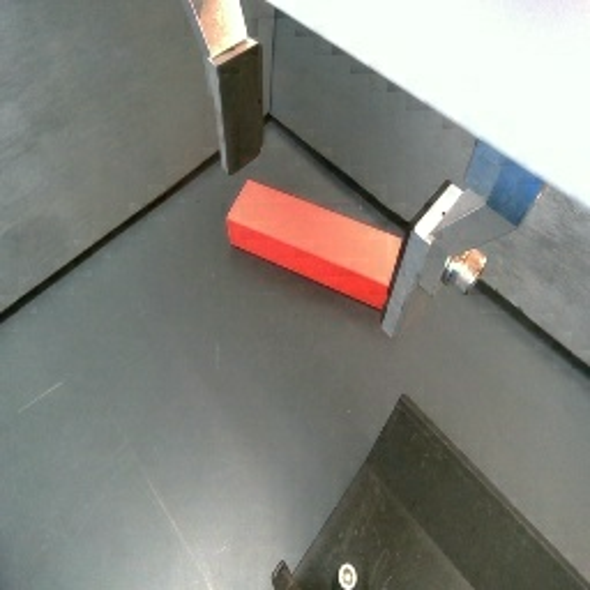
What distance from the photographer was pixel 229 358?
0.863 feet

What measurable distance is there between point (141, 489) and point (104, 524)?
0.024 metres

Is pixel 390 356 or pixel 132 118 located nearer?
pixel 390 356

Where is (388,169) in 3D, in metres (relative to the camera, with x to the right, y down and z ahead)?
(0.089, -0.085, 0.318)

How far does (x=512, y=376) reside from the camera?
254 mm

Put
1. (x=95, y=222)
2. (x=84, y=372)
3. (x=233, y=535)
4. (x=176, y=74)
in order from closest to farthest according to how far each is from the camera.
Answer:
1. (x=233, y=535)
2. (x=84, y=372)
3. (x=95, y=222)
4. (x=176, y=74)

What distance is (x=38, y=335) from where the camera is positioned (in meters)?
0.272

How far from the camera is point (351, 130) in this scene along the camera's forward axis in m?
0.336

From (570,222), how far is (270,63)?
293 millimetres

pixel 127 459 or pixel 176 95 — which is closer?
pixel 127 459

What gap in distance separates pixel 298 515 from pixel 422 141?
24.1 cm

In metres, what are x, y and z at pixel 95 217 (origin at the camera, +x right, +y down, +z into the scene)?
(-0.163, -0.051, 0.303)

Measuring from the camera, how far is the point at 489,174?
0.095 metres

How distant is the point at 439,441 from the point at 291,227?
0.157 meters

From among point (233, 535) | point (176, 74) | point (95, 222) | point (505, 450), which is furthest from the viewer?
point (176, 74)

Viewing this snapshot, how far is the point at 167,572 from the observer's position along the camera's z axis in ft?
0.662

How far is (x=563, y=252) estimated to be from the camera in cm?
25.5

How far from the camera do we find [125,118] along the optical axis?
0.310 meters

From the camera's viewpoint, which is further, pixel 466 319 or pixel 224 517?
pixel 466 319

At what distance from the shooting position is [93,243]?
0.304 m

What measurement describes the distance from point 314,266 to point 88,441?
182 mm

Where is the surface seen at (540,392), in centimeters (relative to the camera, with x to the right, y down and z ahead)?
(17.6, 5.0, 24.9)

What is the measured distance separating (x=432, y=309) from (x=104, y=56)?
1.015ft
